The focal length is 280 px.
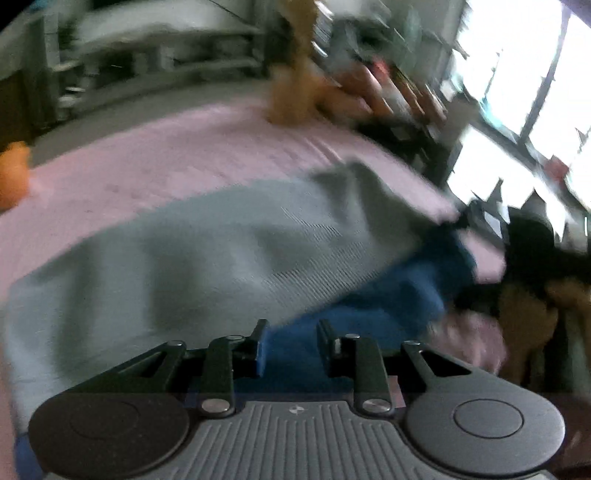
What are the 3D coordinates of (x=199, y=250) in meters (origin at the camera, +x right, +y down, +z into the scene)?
(-0.073, -0.007, 0.196)

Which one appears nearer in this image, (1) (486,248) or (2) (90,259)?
(2) (90,259)

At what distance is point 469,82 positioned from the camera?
1.880m

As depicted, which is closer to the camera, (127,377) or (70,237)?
(127,377)

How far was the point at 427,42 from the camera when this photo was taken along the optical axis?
72.58 inches

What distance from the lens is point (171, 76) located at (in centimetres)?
165.6

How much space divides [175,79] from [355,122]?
2.029m

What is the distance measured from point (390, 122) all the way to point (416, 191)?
0.207 metres

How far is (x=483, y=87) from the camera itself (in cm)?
178.4

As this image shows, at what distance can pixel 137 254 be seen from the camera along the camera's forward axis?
0.189m

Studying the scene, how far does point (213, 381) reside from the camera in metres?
0.069

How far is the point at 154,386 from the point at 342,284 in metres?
0.156

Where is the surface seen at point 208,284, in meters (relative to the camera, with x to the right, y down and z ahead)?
(-0.061, 0.017, 0.182)

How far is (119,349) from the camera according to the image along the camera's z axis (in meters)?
0.150

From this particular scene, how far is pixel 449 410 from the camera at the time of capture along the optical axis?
0.052 m

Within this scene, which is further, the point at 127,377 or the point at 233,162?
the point at 233,162

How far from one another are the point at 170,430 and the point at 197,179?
0.315 metres

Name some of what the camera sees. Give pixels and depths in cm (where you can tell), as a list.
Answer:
- pink blanket [184, 147]: 36.5 cm
- orange toy [13, 173]
